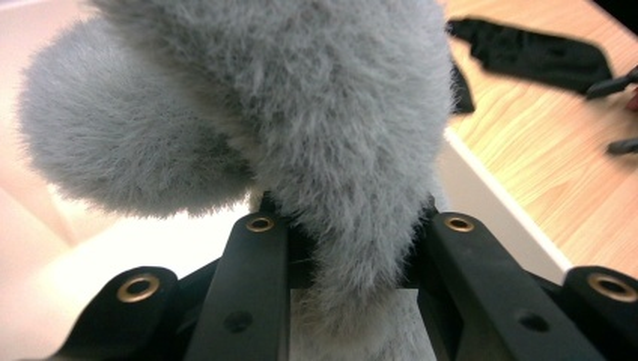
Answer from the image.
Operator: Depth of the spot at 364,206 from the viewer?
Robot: Roughly 2.9 inches.
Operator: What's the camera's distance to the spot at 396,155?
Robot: Roughly 2.9 inches.
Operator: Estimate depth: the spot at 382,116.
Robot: Roughly 2.8 inches.
